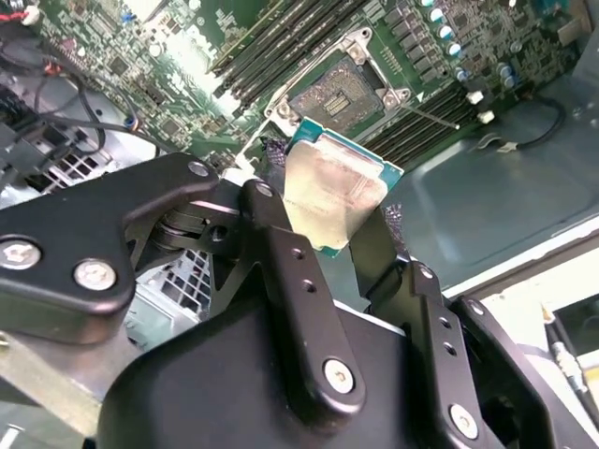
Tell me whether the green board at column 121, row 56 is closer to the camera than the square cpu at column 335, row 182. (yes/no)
No.
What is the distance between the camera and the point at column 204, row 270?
0.386m.
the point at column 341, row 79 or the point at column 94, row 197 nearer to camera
The point at column 94, row 197.
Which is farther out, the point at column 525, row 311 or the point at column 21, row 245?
The point at column 525, row 311.
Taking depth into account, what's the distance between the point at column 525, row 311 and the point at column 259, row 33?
0.378m.
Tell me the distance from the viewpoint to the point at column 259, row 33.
0.267m.
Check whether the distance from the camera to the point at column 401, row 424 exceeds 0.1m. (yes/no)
No.
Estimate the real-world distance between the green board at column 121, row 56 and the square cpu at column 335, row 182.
0.235m.
